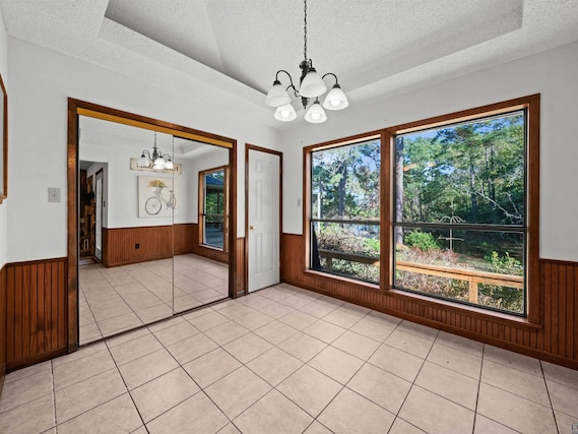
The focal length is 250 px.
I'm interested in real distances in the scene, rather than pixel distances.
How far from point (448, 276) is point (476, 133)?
1.62 metres

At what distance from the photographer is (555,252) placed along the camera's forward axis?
2.14 metres

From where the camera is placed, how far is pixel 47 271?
2.21m

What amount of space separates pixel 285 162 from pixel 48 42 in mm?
2965

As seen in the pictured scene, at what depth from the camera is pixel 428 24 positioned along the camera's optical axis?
2.22 m

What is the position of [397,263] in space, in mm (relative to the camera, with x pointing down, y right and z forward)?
(600, 1399, 3148)

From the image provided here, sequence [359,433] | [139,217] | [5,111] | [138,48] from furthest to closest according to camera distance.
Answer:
[139,217], [138,48], [5,111], [359,433]

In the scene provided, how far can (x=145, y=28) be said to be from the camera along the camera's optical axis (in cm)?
237

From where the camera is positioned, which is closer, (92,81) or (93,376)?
(93,376)

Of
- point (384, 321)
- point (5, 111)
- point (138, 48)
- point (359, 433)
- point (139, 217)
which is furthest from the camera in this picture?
point (139, 217)

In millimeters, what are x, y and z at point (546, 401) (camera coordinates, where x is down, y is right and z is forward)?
(1292, 1797, 1697)

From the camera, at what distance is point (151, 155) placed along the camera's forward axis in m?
5.11

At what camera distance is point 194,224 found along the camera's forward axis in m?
5.92

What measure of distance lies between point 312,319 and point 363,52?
3.04m

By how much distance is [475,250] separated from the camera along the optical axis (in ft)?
8.65

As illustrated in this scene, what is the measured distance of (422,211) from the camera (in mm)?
2967

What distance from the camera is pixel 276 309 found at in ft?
10.6

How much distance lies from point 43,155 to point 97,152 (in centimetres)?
278

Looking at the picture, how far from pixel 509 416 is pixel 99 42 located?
164 inches

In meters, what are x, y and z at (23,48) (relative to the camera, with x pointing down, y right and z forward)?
(-1.40, -2.20, 2.09)

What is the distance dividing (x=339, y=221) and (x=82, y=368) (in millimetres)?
3190

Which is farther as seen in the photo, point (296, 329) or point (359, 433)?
point (296, 329)
